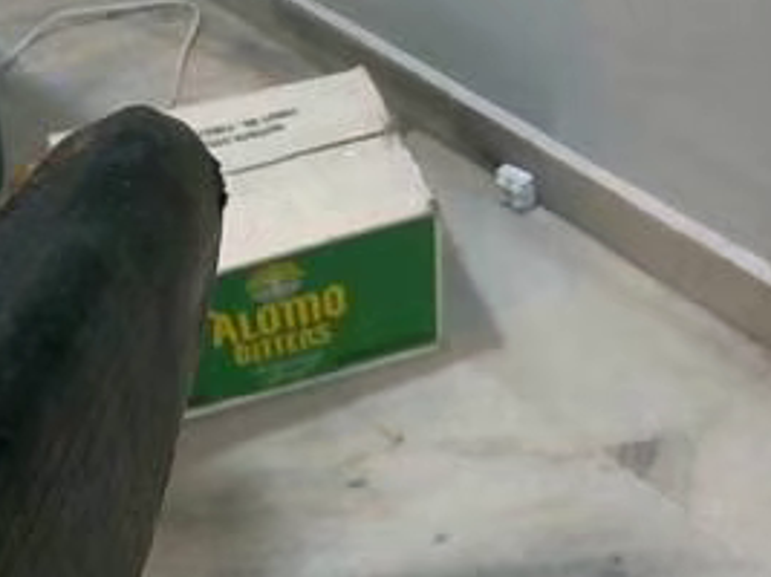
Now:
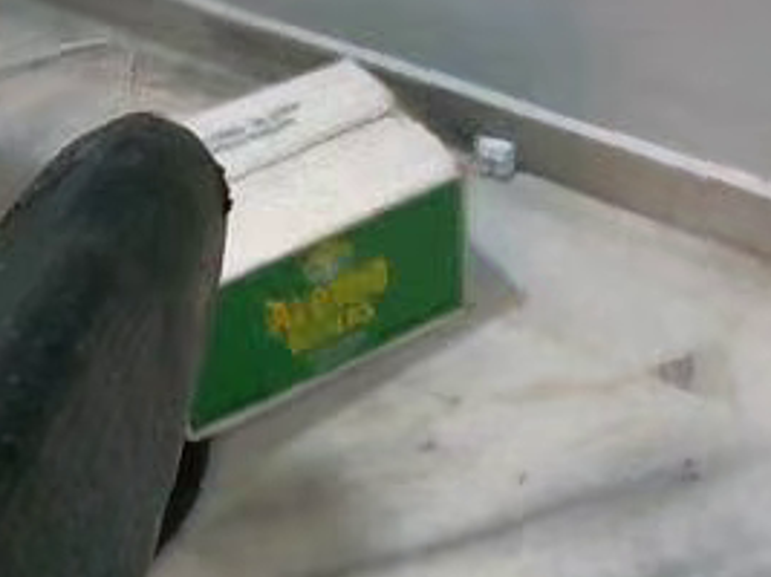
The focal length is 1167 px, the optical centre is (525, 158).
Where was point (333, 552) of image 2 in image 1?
[231, 575]
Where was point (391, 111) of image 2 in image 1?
[384, 130]
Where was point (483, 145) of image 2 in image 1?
[504, 174]
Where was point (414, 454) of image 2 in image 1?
[340, 489]
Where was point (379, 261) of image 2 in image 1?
[335, 287]
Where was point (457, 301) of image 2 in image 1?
[430, 336]
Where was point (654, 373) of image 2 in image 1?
[612, 452]
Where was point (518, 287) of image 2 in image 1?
[500, 331]
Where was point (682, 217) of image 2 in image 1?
[690, 286]
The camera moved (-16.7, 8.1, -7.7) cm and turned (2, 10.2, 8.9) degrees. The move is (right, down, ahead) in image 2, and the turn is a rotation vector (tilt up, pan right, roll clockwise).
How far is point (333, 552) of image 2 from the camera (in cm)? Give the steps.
In image 1: (231, 575)
Lens distortion: small
Corrected for the turn = (231, 575) rotated by (-2, -10.2, -8.9) degrees = (71, 708)
Shift in x = 71 - 333 = -262 px
Pixels from centre = 71 - 525 = -454 px
Depth = (focal length * move right - pixels from centre * move ahead) / shift = (1167 * (-16.7) - (-454) * (-7.7)) / (-262) = (-19488.9 - 3495.8) / (-262) = -22984.7 / (-262) = 87.7 cm
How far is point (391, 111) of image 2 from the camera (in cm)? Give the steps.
In image 1: (384, 130)
Lens distortion: small
Corrected for the turn = (384, 130) rotated by (-2, -10.2, -8.9) degrees = (167, 210)
Shift in x = 167 - 391 = -224 px
Pixels from centre = 167 - 525 = -358 px
Depth = (focal length * move right - pixels from centre * move ahead) / shift = (1167 * (-16.7) - (-358) * (-7.7)) / (-224) = (-19488.9 - 2756.6) / (-224) = -22245.5 / (-224) = 99.3 cm
